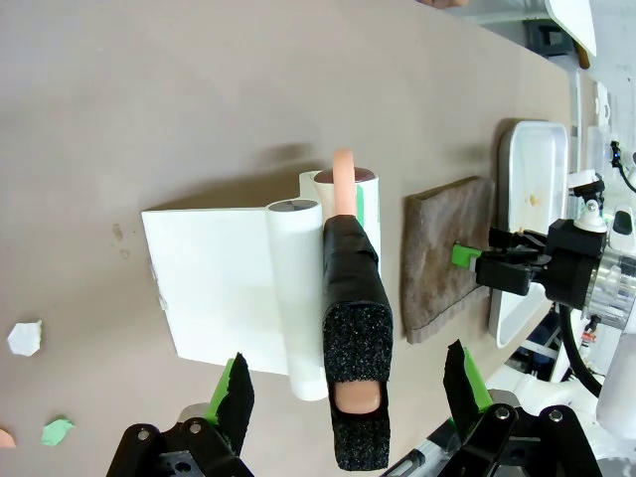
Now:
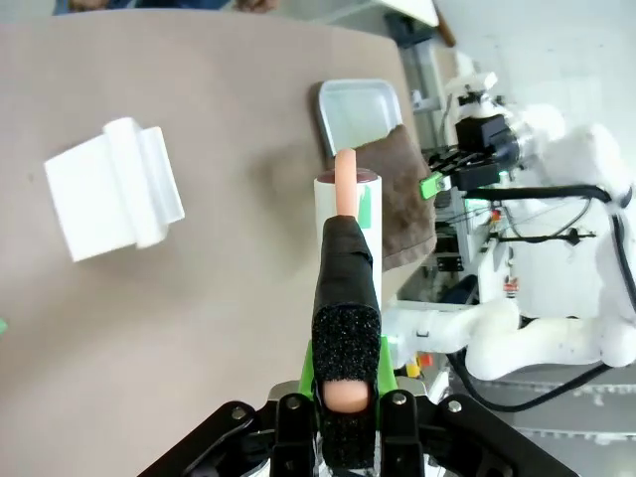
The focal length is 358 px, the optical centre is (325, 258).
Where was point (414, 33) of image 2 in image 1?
[550, 45]
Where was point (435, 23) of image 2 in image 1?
[595, 55]
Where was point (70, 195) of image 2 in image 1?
[183, 278]
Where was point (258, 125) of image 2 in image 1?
[440, 174]
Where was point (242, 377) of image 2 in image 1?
hidden
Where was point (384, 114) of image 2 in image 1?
[550, 163]
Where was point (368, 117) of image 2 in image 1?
[537, 166]
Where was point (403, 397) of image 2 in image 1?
on the gripper
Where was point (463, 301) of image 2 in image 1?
[542, 343]
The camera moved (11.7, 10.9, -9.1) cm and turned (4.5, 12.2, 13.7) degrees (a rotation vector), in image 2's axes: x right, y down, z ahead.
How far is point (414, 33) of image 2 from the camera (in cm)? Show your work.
Same point in image 1: (550, 45)
Lens distortion: too large to triangulate
Depth: about 284.5 cm
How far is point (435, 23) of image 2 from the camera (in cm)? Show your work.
Same point in image 1: (595, 55)
Lens distortion: too large to triangulate
Depth: about 115.0 cm
